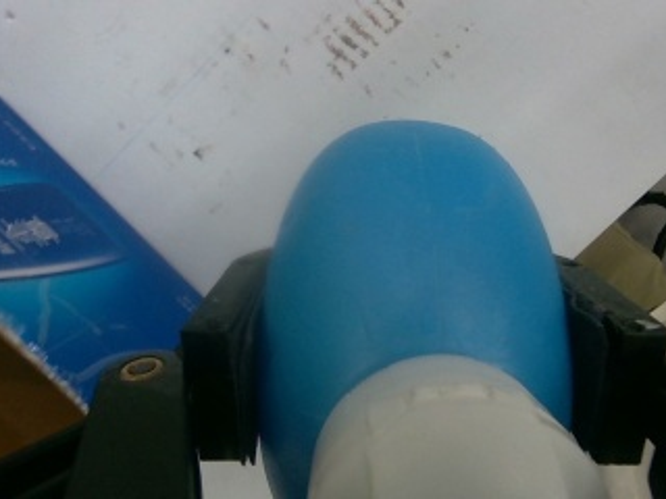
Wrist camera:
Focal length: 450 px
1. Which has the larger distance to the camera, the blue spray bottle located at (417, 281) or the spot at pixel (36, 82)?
the spot at pixel (36, 82)
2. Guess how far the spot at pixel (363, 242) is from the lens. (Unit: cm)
8.1 cm
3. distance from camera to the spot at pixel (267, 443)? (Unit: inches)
3.3 in
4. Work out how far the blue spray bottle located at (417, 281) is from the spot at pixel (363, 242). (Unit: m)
0.012 m
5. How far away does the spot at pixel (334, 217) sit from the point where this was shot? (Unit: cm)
8.5 cm
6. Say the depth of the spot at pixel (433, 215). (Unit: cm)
8.3 cm
